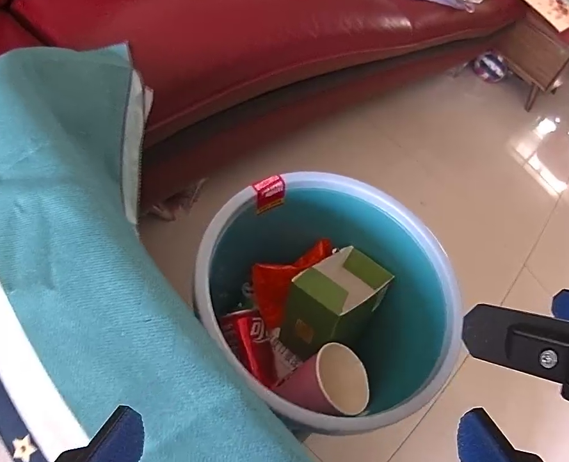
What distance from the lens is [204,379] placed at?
19.6 centimetres

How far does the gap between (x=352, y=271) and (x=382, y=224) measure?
0.060 metres

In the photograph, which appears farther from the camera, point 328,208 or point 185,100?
point 185,100

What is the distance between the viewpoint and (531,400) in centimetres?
73.9

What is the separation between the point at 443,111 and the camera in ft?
4.324

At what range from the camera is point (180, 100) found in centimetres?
51.0

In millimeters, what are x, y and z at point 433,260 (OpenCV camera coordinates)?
(141, 25, 356)

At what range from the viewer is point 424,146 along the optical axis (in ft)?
3.783

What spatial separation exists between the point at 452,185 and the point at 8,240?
1.112 m

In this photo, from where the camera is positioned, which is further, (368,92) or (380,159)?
(380,159)

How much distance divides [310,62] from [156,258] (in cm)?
47.3

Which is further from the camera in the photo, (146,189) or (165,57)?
(146,189)

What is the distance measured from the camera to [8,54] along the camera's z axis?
349 millimetres

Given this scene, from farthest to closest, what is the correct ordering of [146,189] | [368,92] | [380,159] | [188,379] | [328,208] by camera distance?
[380,159] → [368,92] → [146,189] → [328,208] → [188,379]

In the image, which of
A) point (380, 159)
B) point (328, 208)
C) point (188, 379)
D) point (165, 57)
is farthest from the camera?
point (380, 159)

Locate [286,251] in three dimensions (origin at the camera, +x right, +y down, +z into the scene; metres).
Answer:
(0.002, 0.022, 0.440)

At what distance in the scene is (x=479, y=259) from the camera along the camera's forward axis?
948 mm

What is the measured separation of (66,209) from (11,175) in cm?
6.7

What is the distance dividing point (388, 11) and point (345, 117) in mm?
394

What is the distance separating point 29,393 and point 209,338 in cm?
11.2

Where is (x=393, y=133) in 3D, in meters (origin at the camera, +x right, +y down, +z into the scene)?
(0.325, -0.306, 1.149)

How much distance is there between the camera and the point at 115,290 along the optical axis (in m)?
0.213

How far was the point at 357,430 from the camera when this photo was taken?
9.61 inches
